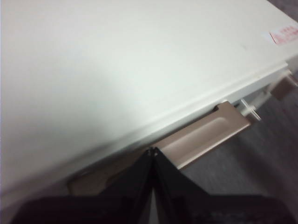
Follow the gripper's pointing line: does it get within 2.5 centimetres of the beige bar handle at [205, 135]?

No

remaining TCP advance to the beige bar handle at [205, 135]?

2.9 centimetres

